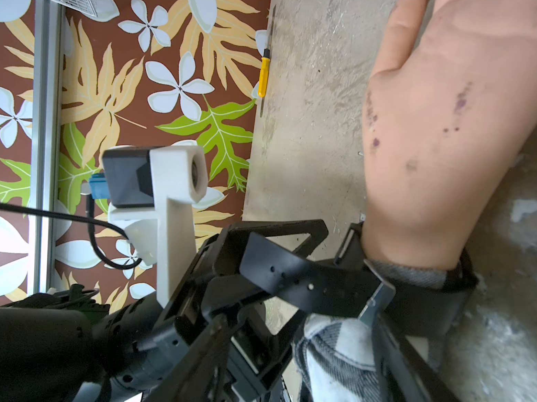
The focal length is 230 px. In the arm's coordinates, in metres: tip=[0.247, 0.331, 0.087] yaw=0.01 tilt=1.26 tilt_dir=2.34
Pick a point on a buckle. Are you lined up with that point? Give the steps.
Buckle: pixel (377, 300)
Spot straight below the gripper: (337, 323)
Offset right in the picture ≈ 0.019 m
Offset up in the picture ≈ 0.011 m
Picture right, in the arm's axes = (cos(yaw), sin(yaw)) = (cos(0.01), sin(0.01)) = (1.000, 0.010)
Picture up, in the arm's axes = (-sin(yaw), cos(yaw)) = (-0.010, 1.000)
Move = offset right × picture right + offset up × picture up = 0.019 × (1.000, 0.010) + 0.011 × (-0.010, 1.000) = (0.019, 0.011) m
Target = tip + move = (0.247, 0.331) + (0.019, 0.011) = (0.266, 0.342) m
Length of the move = √(0.019² + 0.011²) = 0.022 m
Lined up (within 0.02 m)? 0.022 ≥ 0.02, so no
